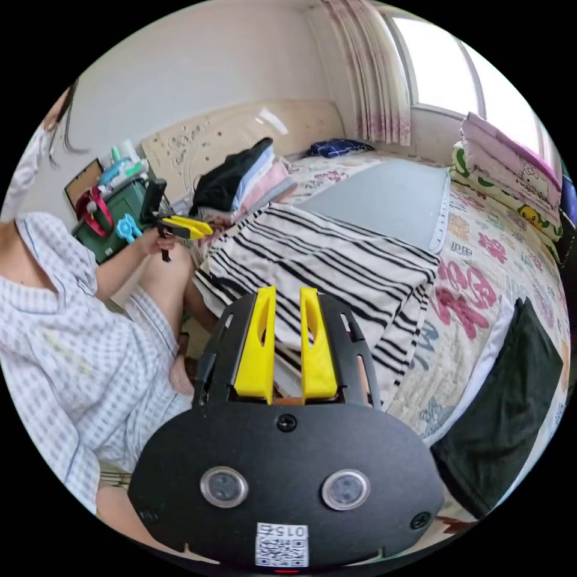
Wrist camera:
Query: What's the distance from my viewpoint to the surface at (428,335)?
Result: Roughly 23.2 centimeters
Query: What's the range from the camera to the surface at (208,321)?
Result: Roughly 59.7 centimeters
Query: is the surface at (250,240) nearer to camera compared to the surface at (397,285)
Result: No
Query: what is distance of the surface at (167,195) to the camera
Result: Roughly 86.7 centimeters
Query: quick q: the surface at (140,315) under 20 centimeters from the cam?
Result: No
